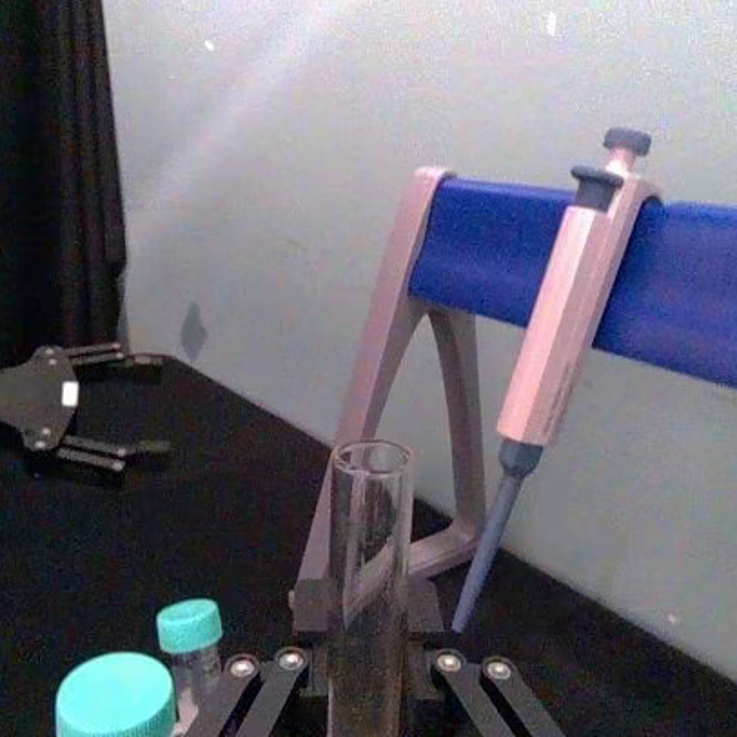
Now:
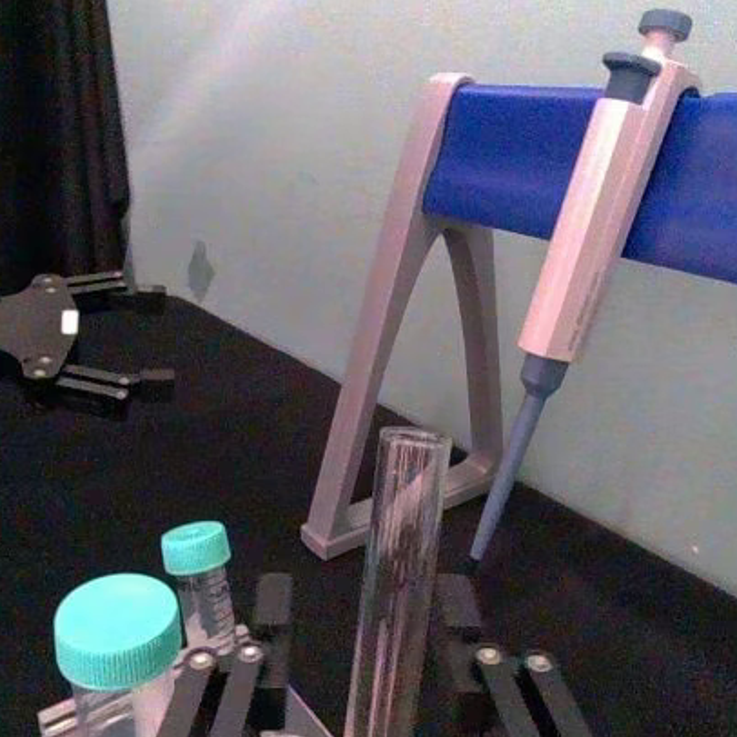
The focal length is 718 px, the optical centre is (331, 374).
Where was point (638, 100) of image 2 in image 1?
[603, 208]
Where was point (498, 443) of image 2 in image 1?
[481, 512]
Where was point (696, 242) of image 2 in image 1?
[659, 337]
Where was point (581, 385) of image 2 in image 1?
[559, 463]
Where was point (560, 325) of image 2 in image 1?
[535, 410]
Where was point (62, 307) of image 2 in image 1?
[63, 379]
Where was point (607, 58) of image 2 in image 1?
[574, 171]
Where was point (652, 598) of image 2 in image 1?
[631, 669]
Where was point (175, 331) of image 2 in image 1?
[167, 392]
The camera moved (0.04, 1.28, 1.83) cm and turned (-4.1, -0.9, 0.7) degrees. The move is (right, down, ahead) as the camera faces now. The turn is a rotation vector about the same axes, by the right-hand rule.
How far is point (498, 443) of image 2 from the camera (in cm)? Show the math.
Same point in image 1: (481, 512)
Lens distortion: small
With the camera's turn undone = (481, 512) rotated by (4.1, 0.9, -0.7) degrees = (492, 458)
Shift in y = 458 - 443 = 15 px
Pixels from centre = 458 - 374 = 84 px
Depth = (focal length · move down - pixels from centre · move ahead) / shift = (718 · 1.28 - 84 · 1.83) / 15 = (919.04 - 153.72) / 15 = 765.32 / 15 = 51.0 cm
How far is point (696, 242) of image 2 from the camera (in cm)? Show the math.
Same point in image 1: (659, 337)
Lens distortion: small
With the camera's turn undone = (659, 337) rotated by (4.1, 0.9, -0.7) degrees = (674, 281)
Shift in y = 281 - 242 = 39 px
Pixels from centre = 281 - 374 = -93 px
Depth = (focal length · move down - pixels from centre · move ahead) / shift = (718 · 1.28 - (-93) · 1.83) / 39 = (919.04 - (-170.19)) / 39 = 1089.23 / 39 = 27.9 cm
